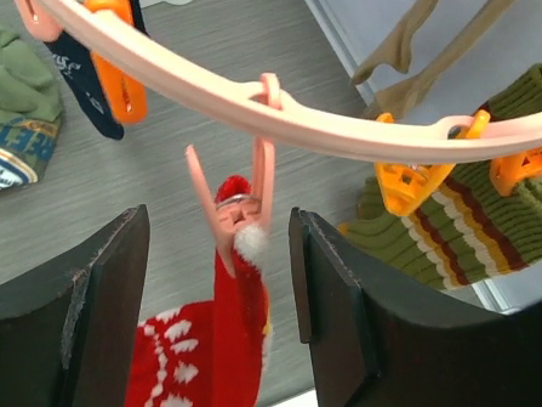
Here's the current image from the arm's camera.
If this photo were rotated 90 degrees counterclockwise, would the orange clip at 534,162 end up nearer the top or bottom?
a. bottom
b. top
b

After a quarter turn to the left, which edge would the sock at 534,91 be closer to, the bottom or top?
a. bottom
b. top
b

Which side edge of the image, left or right, would the orange clip at 534,162 reach if pushed sideways along the longest route out?
a. left
b. right
a

